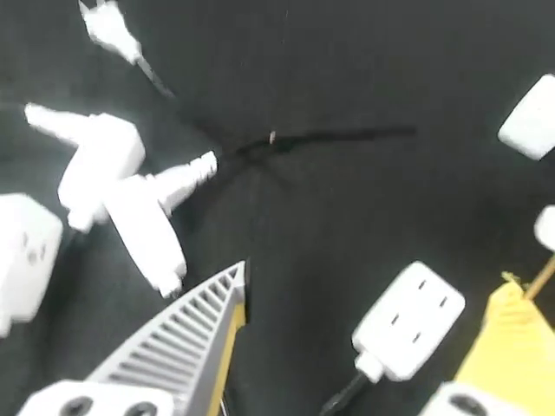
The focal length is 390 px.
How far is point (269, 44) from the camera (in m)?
0.254
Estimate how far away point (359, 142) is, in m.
0.231
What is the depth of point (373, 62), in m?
0.254
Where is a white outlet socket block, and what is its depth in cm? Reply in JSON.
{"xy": [408, 323], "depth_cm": 17.6}
